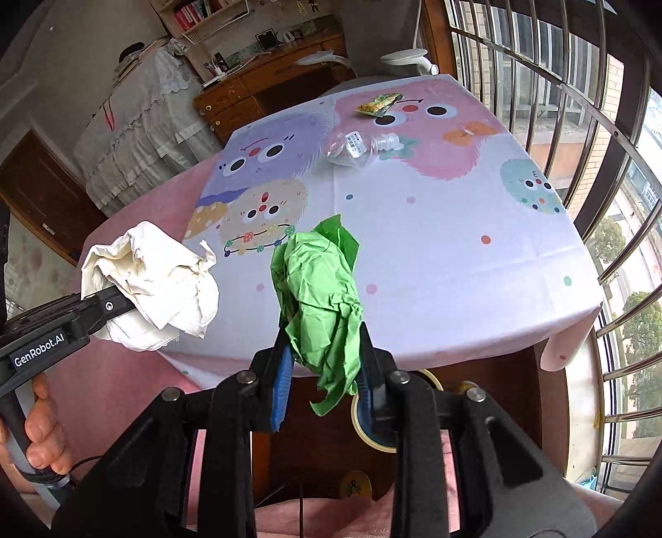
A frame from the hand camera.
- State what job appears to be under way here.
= Someone seems to be clearing trash off a table and dropping it into a bin using hand-held grippers.
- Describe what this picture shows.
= Two hand-held grippers hold crumpled paper near a table with a cartoon-patterned cloth, in a room beside a barred window.
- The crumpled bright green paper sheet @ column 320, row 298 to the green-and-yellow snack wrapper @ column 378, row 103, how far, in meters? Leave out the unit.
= 0.518
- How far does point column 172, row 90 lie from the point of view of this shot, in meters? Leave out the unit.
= 1.194
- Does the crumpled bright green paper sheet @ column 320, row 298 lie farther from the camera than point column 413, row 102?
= Nope.
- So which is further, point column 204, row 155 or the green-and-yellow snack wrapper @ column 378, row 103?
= point column 204, row 155
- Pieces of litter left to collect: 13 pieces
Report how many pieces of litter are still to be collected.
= 13 pieces
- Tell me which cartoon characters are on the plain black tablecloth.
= The tablecloth isn't plain black; it is mostly white with colourful fluffy cartoon creatures.
